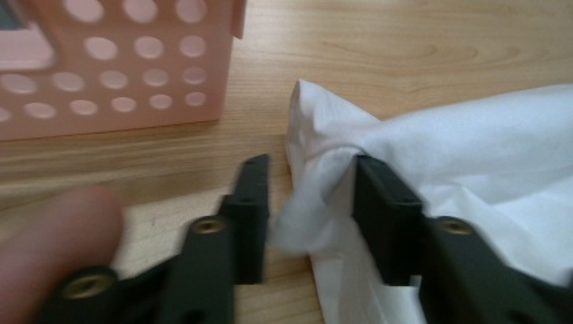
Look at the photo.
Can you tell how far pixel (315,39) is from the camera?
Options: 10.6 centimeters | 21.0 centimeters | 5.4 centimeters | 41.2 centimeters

21.0 centimeters

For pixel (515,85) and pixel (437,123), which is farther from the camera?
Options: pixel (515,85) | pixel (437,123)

pixel (515,85)

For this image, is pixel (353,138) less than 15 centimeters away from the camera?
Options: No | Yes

Yes

